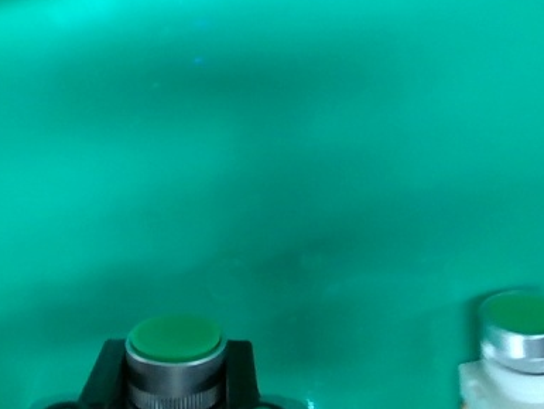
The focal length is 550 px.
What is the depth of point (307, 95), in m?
0.177
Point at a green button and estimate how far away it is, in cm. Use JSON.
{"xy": [167, 337], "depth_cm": 14.6}
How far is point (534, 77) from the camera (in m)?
0.177
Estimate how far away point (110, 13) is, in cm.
16.9
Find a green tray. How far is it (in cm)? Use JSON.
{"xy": [308, 85], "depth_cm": 17.7}
